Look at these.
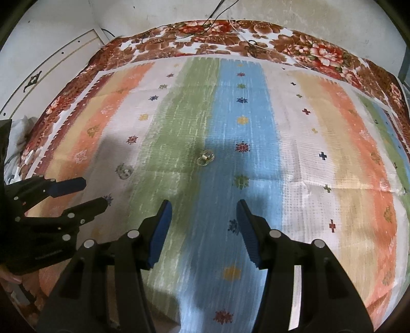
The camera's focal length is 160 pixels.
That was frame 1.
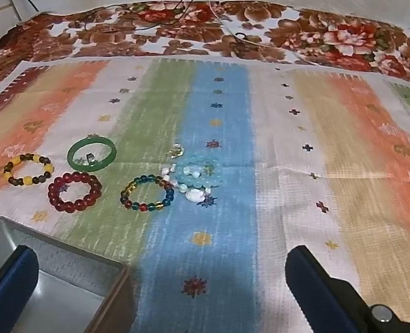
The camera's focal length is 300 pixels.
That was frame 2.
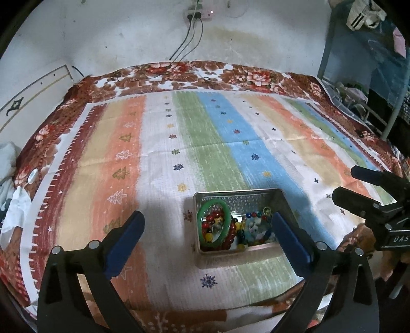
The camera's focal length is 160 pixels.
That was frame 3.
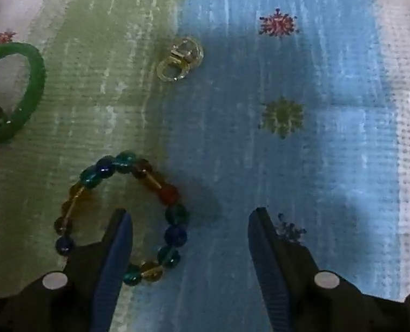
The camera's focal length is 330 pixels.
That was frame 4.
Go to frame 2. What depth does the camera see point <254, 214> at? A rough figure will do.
About 0.34m.

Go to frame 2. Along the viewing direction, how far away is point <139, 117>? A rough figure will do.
About 0.51m.

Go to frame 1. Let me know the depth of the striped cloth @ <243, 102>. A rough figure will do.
About 0.29m.

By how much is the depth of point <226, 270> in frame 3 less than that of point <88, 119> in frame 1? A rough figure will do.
0.13m.

